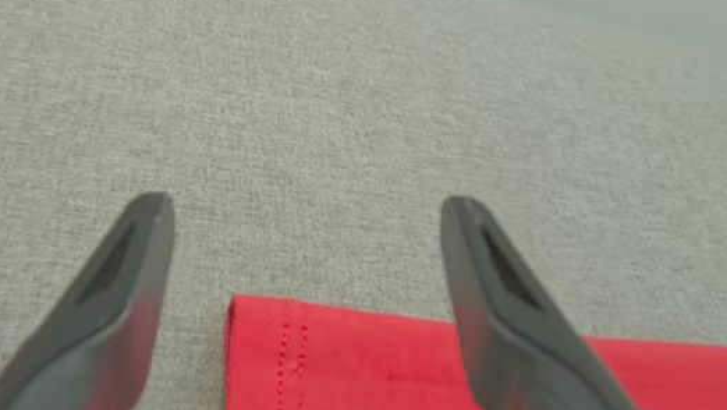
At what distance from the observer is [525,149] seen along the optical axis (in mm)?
266

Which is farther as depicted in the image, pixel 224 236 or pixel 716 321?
pixel 716 321

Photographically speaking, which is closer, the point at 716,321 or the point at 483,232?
the point at 483,232

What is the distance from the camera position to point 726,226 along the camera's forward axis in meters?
0.276

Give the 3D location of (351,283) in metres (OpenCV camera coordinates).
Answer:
(-0.004, 0.022, 0.193)

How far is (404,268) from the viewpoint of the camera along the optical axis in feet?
0.668

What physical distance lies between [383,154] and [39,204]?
113mm

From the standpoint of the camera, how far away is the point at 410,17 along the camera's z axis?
319mm

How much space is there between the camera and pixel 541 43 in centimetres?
34.6

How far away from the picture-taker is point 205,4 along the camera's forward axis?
26.4 cm

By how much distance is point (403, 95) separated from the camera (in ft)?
0.867

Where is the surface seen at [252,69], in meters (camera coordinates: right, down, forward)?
(-0.040, -0.050, 0.243)

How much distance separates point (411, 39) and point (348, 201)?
11.5cm

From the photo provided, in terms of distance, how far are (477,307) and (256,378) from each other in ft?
0.273

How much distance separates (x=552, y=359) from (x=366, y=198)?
0.141m

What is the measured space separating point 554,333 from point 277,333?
93 mm

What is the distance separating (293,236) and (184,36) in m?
0.097

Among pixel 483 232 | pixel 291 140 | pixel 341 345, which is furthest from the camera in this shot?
pixel 291 140

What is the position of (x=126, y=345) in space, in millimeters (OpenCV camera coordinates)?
(-28, 17, 78)

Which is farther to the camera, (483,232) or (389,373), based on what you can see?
(389,373)

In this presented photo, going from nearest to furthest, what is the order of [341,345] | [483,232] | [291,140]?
[483,232] → [341,345] → [291,140]

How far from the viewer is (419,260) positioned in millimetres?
208

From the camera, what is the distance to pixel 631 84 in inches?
13.44
